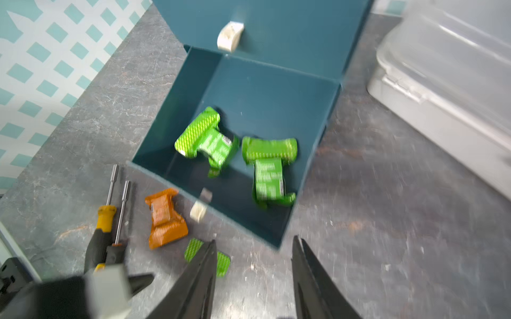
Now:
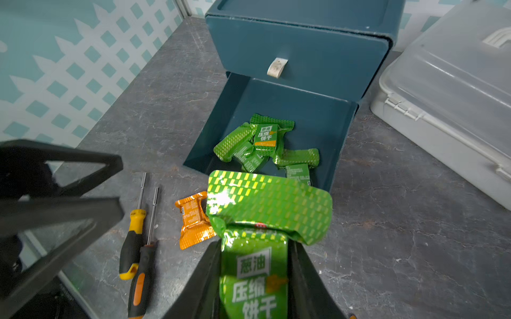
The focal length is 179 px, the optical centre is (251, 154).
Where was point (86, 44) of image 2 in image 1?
[48, 20]
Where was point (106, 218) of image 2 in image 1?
moved
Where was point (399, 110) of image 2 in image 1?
[398, 90]
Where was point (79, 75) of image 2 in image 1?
[44, 57]
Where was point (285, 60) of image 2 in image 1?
[240, 25]
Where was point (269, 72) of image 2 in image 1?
[219, 43]
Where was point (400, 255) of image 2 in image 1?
[390, 261]
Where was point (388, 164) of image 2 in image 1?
[384, 155]
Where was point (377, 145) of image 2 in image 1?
[372, 132]
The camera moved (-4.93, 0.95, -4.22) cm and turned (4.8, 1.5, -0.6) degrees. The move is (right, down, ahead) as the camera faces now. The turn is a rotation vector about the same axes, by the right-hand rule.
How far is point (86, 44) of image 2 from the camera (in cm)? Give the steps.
In image 1: (48, 20)
Lens distortion: small, but non-square pixels can throw off triangulation
Estimated depth ≈ 46.6 cm
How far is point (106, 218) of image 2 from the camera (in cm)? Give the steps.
In image 1: it moved, so can't triangulate
Estimated depth ≈ 12.4 cm
